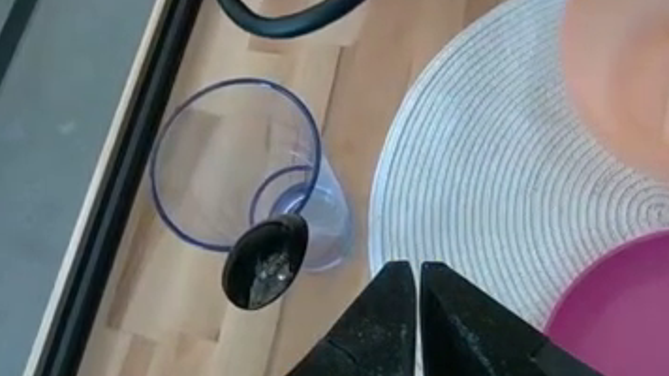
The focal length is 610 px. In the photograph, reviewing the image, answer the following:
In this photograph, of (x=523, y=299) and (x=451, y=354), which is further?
(x=523, y=299)

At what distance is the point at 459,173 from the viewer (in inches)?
16.31

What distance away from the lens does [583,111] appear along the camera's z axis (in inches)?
14.58

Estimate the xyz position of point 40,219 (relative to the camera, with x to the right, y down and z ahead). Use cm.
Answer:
(-70.7, 7.5, 149.3)

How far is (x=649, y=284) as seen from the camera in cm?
35.8

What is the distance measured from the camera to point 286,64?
47.3 centimetres

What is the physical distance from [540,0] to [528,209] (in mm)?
157

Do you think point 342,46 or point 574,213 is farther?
point 342,46

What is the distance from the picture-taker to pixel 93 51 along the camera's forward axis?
160.2 cm

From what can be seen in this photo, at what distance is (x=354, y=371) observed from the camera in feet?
0.22

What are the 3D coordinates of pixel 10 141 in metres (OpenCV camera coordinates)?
(-0.828, -0.118, 1.583)

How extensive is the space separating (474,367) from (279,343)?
0.36 meters

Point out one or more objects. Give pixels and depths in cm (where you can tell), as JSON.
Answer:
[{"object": "spoon", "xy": [264, 267], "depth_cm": 24.5}, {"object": "small clear glass", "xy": [247, 188]}]

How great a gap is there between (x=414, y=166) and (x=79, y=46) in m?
1.44

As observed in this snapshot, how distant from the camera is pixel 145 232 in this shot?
1.518 ft

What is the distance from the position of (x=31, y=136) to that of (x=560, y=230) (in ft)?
4.94

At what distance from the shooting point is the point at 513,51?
429mm

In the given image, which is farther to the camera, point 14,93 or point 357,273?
point 14,93
